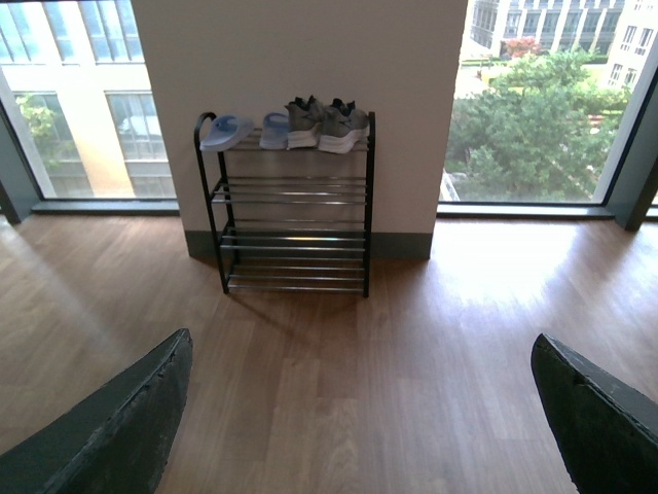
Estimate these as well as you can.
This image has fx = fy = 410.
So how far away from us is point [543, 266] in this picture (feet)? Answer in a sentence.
Point [543, 266] sits 4.7 ft from the camera.
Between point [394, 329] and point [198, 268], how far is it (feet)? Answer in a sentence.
In the real scene, point [198, 268] and point [394, 329] are separated by 2.3 ft, point to point.
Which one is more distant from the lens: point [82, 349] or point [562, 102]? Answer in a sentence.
Of point [82, 349] and point [562, 102], the one sitting further away is point [562, 102].
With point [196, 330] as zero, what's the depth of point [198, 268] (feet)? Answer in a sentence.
The depth gap between point [196, 330] and the farther point [198, 268] is 0.8 ft.
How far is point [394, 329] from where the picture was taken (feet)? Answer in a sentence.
As far as I can tell, point [394, 329] is 3.9 ft from the camera.
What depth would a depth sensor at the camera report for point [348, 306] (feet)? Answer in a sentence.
In this image, the depth of point [348, 306] is roughly 4.1 ft.
